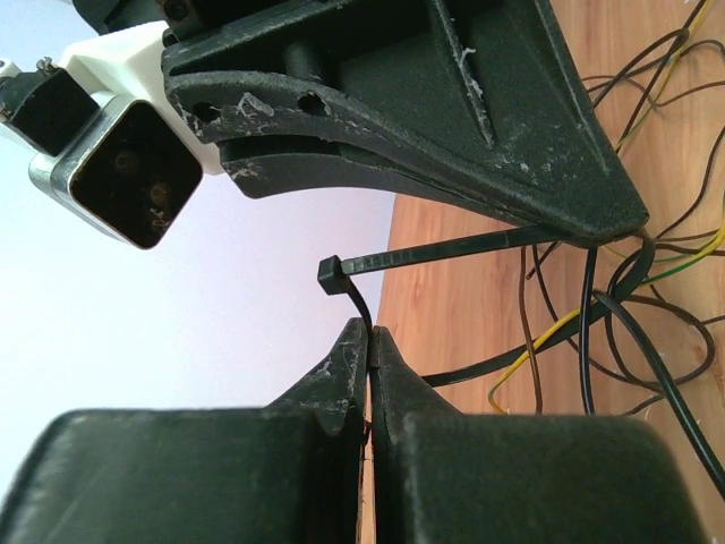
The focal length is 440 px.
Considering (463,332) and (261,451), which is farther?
(463,332)

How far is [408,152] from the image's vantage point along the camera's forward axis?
4.37 inches

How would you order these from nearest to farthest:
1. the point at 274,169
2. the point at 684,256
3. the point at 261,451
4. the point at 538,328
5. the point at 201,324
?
the point at 261,451
the point at 274,169
the point at 684,256
the point at 538,328
the point at 201,324

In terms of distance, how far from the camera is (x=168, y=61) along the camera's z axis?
0.393ft

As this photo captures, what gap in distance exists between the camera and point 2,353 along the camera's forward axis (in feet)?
1.751

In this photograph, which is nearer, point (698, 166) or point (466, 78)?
point (466, 78)

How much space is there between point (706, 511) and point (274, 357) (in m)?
0.539

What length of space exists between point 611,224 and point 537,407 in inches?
8.97

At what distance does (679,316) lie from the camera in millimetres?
214

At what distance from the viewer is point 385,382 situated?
9.2 cm

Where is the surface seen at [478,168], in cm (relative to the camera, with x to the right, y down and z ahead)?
(2.6, -2.5, 10.4)

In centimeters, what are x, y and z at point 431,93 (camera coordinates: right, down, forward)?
(1.6, -4.7, 11.3)

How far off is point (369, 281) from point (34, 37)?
0.603m

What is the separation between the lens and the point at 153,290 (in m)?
0.618

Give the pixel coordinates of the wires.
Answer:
[585, 339]

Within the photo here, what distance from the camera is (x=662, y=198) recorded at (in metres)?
0.241

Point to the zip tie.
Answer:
(431, 255)

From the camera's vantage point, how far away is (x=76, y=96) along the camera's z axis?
13.9 centimetres

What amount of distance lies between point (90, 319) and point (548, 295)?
566 millimetres
